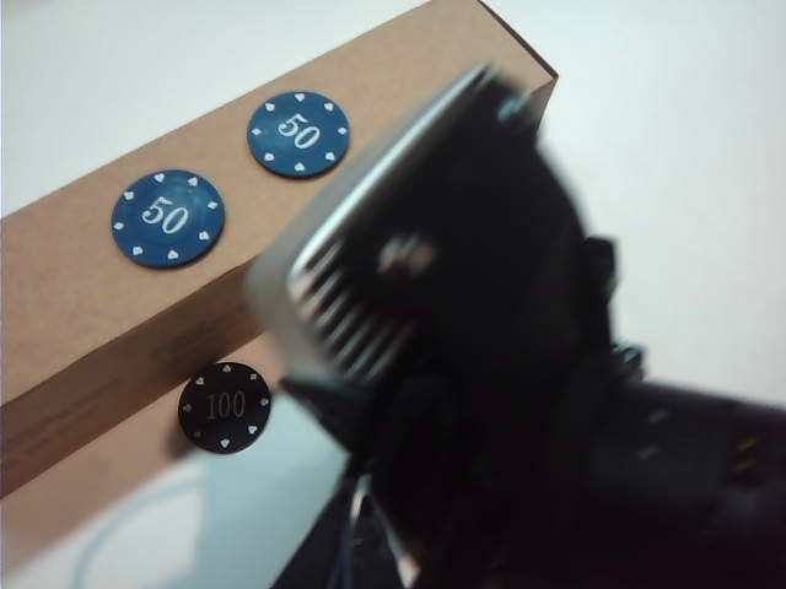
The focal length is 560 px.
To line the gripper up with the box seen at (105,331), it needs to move 9.1 centimetres left.
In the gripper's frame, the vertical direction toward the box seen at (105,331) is down.
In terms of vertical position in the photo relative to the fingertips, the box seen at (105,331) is further up.
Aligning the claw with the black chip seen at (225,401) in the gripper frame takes 7.0 centimetres left and 8.0 centimetres down.
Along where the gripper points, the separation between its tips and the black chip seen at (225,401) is 12.7 centimetres.
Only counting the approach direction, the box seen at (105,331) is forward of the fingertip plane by 9.3 centimetres.
